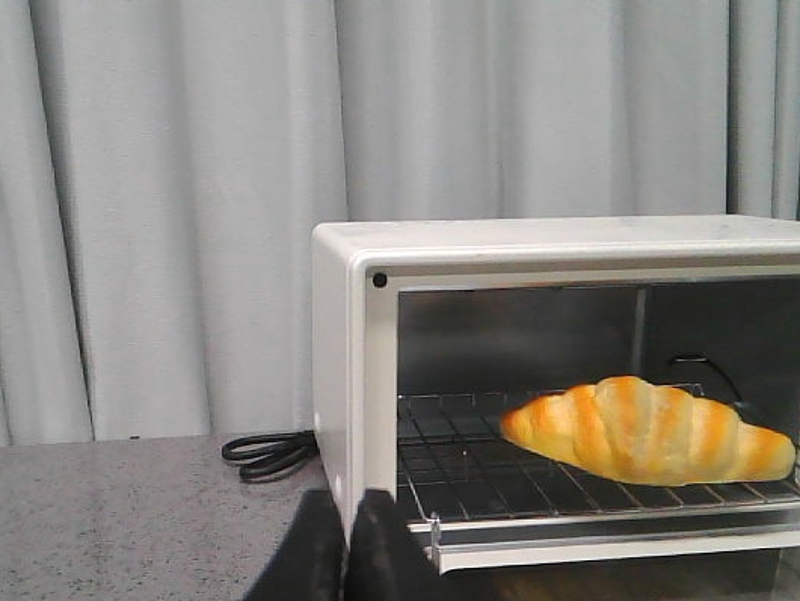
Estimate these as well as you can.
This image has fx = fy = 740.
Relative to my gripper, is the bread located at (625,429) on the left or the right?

Right.

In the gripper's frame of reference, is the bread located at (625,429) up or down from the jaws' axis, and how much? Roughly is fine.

5 inches down.

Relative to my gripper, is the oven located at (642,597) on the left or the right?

Right.

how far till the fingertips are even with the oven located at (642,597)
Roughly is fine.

10 inches.

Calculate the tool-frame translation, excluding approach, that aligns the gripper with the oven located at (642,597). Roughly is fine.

7 inches right, 9 inches down.

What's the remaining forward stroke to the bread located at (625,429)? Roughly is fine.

10 inches.

